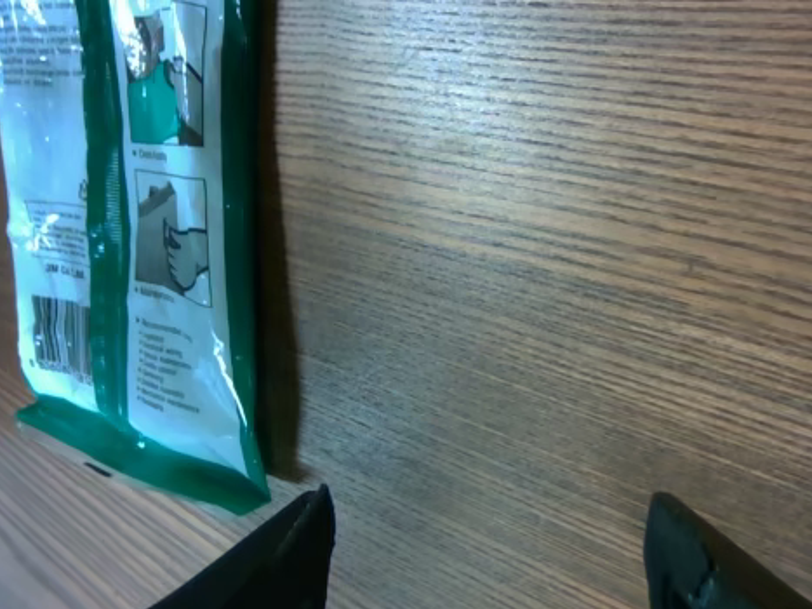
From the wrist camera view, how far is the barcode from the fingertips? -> ~212 millimetres.
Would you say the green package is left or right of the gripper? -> Left.
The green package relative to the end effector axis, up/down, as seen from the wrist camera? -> Up 59 millimetres.
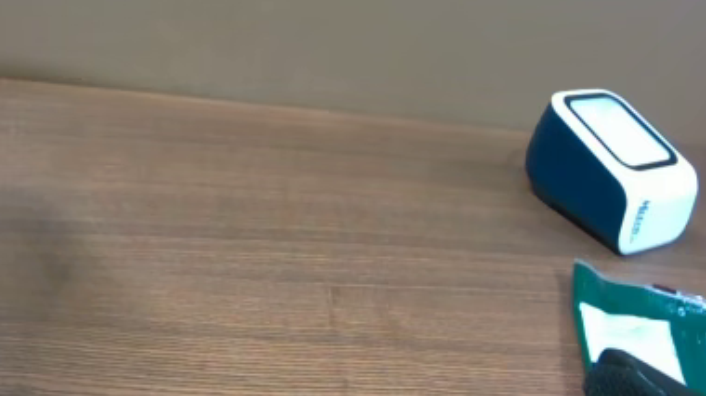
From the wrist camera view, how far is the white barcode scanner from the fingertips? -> ~435 millimetres.
